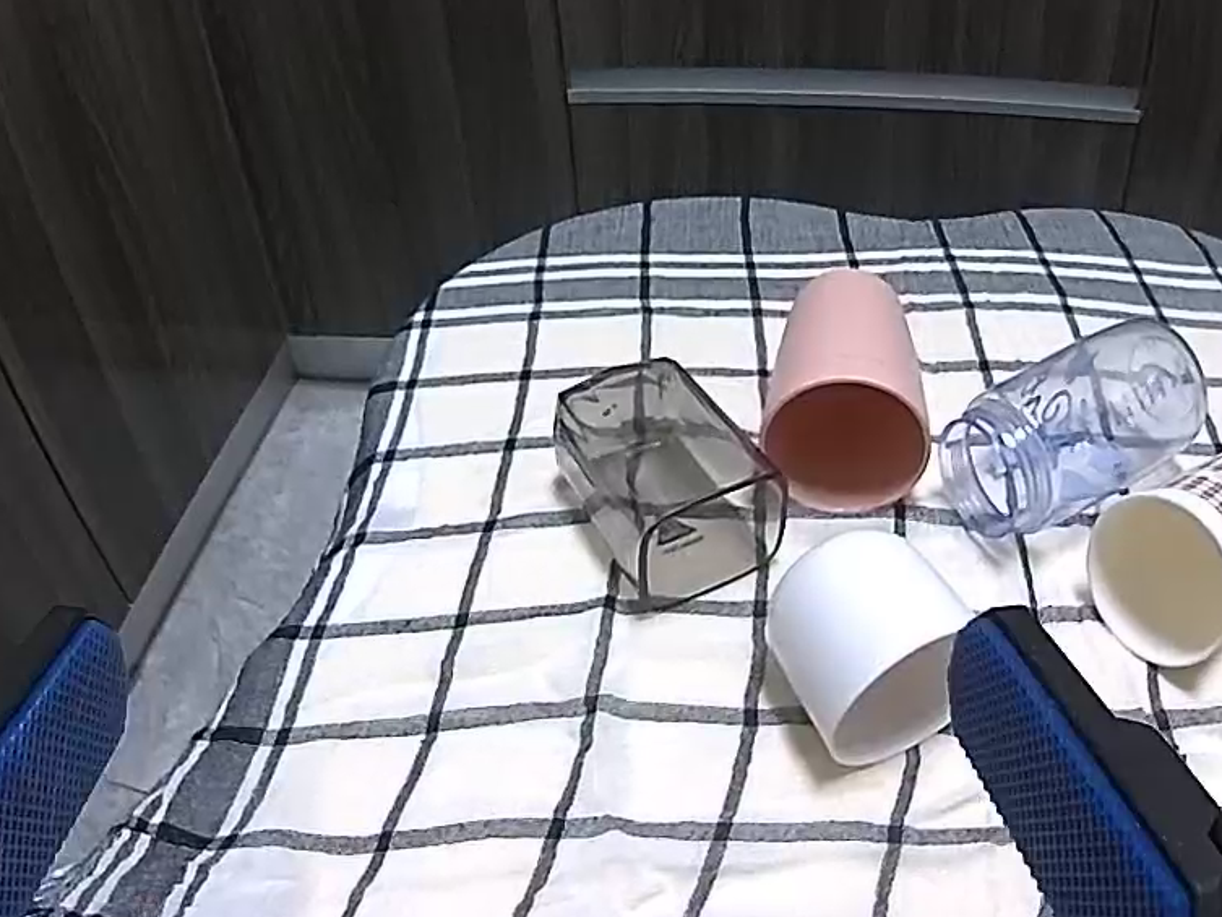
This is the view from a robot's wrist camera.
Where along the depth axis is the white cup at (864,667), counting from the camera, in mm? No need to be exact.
288 mm

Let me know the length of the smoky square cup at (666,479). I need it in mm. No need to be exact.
105 mm

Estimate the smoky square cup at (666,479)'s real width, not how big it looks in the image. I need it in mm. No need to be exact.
71 mm

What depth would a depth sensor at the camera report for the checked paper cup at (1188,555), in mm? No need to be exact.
305 mm

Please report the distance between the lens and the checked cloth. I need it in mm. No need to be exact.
298 mm

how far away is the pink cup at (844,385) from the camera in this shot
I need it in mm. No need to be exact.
382 mm

